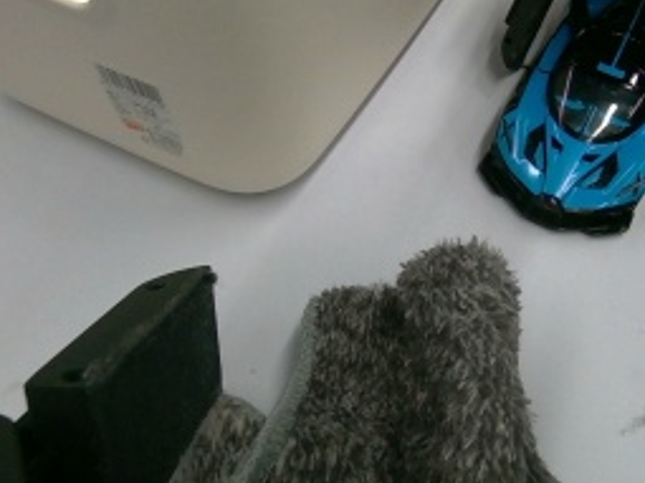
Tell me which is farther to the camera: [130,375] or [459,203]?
[459,203]

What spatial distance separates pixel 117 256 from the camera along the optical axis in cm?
22.8

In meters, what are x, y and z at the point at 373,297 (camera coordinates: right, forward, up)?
(0.017, 0.181, -0.019)

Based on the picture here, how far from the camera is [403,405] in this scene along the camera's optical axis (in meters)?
0.160

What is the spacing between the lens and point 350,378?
0.560 feet

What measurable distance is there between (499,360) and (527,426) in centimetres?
1.6

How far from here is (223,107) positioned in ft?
0.604

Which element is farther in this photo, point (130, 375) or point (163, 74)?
point (163, 74)

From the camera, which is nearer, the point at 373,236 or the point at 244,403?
the point at 244,403

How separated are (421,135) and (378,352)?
11.9 centimetres

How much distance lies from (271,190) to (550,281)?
0.399 feet

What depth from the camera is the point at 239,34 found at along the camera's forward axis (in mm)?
158

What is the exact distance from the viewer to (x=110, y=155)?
10.10 inches

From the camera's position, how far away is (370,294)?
183 mm

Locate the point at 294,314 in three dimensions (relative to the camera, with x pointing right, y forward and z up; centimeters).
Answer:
(-1.0, 20.9, -2.8)

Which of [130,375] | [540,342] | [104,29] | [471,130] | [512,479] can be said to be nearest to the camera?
[130,375]

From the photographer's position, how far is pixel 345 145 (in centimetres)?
25.2

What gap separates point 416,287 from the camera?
0.152m

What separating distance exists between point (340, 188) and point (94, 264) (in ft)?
0.335

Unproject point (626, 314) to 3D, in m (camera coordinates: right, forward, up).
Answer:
(0.117, 0.198, -0.028)

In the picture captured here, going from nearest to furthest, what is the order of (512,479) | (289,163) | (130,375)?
(130,375) → (512,479) → (289,163)

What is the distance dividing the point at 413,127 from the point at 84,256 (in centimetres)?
15.0

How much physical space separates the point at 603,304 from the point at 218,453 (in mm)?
149
